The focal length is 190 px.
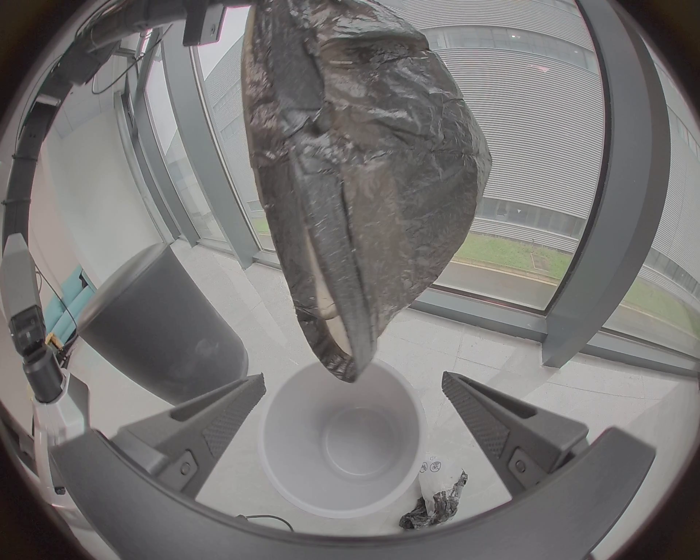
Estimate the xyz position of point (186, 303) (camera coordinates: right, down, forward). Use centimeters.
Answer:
(-39.3, 5.3, 36.6)

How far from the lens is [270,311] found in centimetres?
74.9

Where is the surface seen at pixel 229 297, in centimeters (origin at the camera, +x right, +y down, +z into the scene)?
(-62.6, 8.5, 88.5)

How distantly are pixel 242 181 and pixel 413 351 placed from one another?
105.9 centimetres

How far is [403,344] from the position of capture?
0.54m

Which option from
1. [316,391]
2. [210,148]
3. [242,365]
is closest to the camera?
[316,391]

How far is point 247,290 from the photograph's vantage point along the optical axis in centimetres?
89.9

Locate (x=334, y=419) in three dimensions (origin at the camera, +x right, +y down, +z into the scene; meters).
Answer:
(-0.037, 0.343, 0.405)

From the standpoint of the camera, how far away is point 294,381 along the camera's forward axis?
274mm

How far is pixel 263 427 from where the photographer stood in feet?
0.70

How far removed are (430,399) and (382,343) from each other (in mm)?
211

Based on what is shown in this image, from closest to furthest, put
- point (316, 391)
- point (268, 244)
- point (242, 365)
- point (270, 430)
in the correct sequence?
point (270, 430)
point (316, 391)
point (242, 365)
point (268, 244)

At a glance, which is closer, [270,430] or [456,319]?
[270,430]

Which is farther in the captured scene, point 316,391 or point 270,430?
point 316,391

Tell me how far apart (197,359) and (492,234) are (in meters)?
0.81

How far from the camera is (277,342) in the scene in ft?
2.05

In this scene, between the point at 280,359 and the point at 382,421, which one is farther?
the point at 280,359

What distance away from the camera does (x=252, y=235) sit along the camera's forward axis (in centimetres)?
104.6

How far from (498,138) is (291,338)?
2.666 ft

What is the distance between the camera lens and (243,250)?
1.03 m

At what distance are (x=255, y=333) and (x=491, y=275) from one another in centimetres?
84.4

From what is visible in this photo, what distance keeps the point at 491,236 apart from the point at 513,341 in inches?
12.69

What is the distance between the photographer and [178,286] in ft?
1.17
